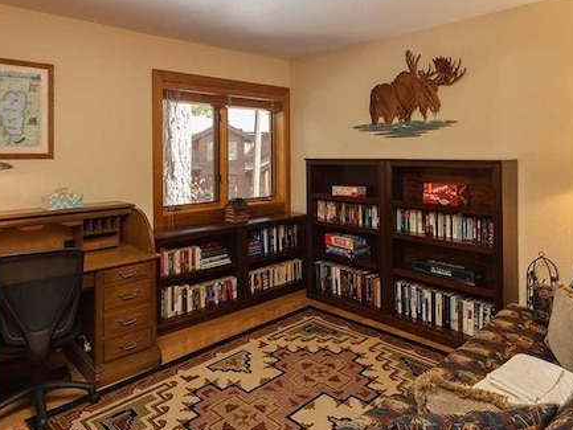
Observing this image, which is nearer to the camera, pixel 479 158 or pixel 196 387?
pixel 196 387

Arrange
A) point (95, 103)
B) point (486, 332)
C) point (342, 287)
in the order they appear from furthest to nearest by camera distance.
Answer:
point (342, 287)
point (95, 103)
point (486, 332)

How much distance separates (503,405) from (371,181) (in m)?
2.91

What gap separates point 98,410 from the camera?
2348mm

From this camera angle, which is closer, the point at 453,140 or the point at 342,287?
the point at 453,140

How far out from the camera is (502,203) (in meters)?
2.92

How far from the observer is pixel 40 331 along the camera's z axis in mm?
2167

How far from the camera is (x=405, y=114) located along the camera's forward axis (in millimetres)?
3543

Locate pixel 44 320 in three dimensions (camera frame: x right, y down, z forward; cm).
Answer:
(-129, 56, 218)

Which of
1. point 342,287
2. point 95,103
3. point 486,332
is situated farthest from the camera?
point 342,287

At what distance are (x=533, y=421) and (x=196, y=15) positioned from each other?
2.93 metres

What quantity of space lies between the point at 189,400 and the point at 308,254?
2.05 metres

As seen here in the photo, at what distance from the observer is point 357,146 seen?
3.91m

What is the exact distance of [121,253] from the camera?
113 inches

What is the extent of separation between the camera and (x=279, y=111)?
4444mm

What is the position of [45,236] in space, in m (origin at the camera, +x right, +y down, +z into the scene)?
(-1.68, 0.14, 2.82)

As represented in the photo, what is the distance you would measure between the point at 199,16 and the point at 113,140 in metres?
1.15

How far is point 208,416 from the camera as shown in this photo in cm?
231

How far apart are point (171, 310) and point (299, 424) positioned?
61.5 inches

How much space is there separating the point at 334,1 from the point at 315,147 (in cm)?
171

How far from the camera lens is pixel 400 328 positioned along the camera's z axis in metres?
3.51

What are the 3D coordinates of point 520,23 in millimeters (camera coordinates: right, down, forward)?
(1601, -1322, 2916)

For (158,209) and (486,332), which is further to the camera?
(158,209)
